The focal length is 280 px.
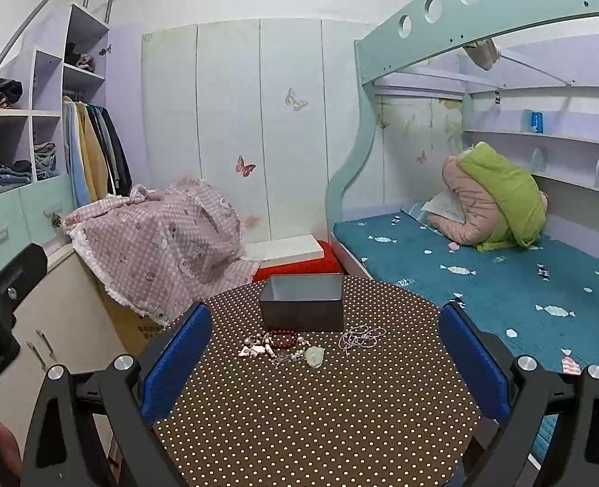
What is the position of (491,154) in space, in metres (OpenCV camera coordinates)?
(1.047, -0.476, 1.232)

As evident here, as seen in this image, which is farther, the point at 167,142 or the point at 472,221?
the point at 167,142

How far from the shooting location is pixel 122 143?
4.493ft

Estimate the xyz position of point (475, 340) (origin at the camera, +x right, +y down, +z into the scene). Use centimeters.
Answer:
(5.6, 3.3, 7.5)

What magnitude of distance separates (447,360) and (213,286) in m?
1.212

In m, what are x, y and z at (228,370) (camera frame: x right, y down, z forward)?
(-0.115, 0.201, 0.404)

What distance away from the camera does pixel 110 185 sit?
121.6cm

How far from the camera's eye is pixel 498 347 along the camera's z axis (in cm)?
6.9

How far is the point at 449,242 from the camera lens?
1.399 m

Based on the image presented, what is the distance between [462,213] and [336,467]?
1.464 m

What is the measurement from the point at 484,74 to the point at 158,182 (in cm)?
233.4

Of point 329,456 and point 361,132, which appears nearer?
point 329,456

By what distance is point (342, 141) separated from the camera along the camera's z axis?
1.700 meters

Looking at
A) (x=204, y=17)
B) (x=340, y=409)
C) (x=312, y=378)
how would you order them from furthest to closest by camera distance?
1. (x=204, y=17)
2. (x=312, y=378)
3. (x=340, y=409)

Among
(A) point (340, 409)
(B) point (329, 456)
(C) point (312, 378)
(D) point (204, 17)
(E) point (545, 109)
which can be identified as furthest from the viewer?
(D) point (204, 17)

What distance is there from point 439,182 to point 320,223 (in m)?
0.966

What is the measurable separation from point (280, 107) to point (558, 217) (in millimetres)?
1830

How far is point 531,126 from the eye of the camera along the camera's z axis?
1131 millimetres

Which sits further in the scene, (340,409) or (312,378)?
(312,378)

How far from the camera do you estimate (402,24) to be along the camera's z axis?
0.962m

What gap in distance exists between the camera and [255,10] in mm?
1307

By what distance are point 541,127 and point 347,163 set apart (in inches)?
50.21

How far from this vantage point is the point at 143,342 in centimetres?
113.0
